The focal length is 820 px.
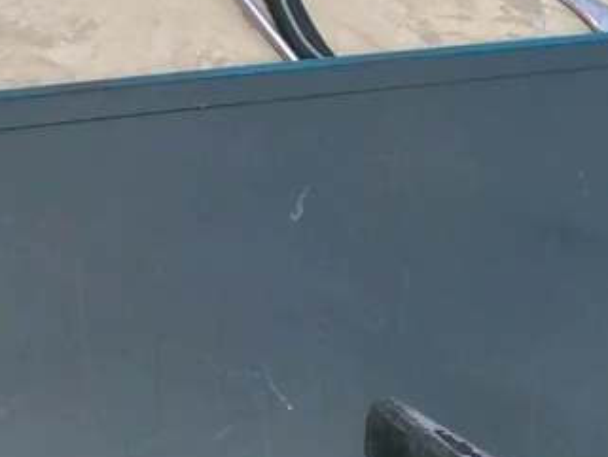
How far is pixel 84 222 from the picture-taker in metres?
0.341

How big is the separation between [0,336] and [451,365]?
0.625 ft

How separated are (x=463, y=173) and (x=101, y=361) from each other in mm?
192

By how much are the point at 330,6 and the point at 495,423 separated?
24.8 centimetres

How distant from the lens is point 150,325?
33.1 centimetres

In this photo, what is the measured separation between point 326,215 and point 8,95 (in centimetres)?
15.3

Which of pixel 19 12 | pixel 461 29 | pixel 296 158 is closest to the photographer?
pixel 296 158

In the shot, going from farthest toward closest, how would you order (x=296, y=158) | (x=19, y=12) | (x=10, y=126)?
(x=19, y=12) → (x=296, y=158) → (x=10, y=126)

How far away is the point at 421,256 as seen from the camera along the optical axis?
37.8 centimetres

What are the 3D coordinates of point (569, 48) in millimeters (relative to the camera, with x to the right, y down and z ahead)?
(133, -91, 449)

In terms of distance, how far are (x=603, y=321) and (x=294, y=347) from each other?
145 millimetres

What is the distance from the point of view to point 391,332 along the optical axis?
1.177 ft

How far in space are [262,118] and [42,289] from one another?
0.429 ft

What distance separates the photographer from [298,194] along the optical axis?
374 mm

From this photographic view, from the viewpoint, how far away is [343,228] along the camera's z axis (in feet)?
1.223

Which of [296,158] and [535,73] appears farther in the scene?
[535,73]

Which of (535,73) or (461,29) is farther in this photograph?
(461,29)

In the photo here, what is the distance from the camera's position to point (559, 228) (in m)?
0.403

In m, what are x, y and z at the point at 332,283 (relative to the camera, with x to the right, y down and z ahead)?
(0.011, 0.024, 0.361)

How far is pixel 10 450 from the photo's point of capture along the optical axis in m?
0.295

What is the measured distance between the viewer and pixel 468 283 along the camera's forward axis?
379 millimetres

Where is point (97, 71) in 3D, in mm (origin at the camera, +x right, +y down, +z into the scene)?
(-109, -82, 420)
